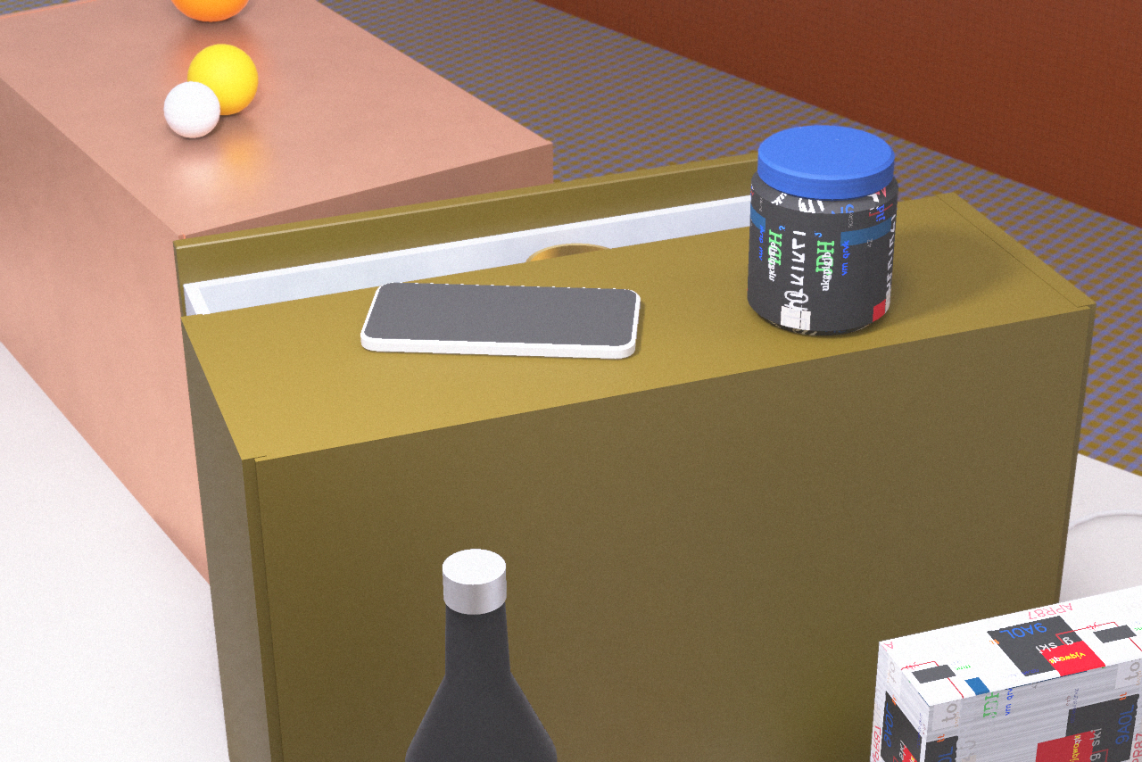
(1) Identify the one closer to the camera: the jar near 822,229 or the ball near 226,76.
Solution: the jar
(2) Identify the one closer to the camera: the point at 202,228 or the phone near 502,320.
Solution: the phone near 502,320
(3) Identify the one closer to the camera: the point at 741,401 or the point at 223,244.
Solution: the point at 741,401
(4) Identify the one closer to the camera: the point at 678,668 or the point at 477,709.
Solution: the point at 477,709
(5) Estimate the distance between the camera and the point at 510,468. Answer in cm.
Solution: 110.8 cm
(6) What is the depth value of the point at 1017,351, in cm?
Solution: 118.9 cm
